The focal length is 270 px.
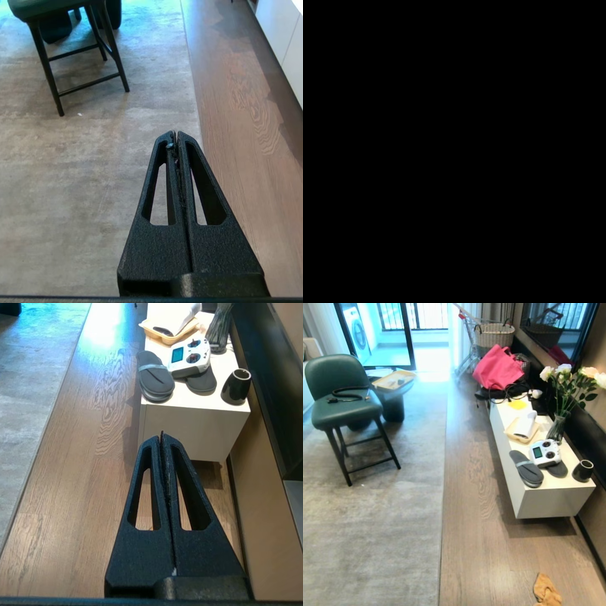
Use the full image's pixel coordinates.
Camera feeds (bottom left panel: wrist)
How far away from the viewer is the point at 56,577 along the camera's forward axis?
925 mm

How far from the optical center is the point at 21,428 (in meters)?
1.310

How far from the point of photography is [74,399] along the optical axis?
4.841 feet

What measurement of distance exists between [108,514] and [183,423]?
0.470 meters

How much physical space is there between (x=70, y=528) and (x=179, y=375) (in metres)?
0.721

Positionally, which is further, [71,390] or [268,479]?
[71,390]

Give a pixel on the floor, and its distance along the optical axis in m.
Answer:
(70,479), 1.167 m

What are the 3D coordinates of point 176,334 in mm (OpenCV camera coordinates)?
(100, -505, 1128)

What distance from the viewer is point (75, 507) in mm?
1092

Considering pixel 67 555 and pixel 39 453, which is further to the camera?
pixel 39 453

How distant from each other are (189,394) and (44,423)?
78.4cm

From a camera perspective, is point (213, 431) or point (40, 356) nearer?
point (213, 431)

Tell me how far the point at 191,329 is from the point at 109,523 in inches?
36.53

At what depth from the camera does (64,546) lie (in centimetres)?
99.2

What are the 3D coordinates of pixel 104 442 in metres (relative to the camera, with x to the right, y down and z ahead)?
(-0.240, -0.062, 1.315)

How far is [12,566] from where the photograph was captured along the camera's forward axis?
36.59 inches

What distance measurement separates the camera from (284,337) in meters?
0.873

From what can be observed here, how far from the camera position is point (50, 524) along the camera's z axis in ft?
3.404
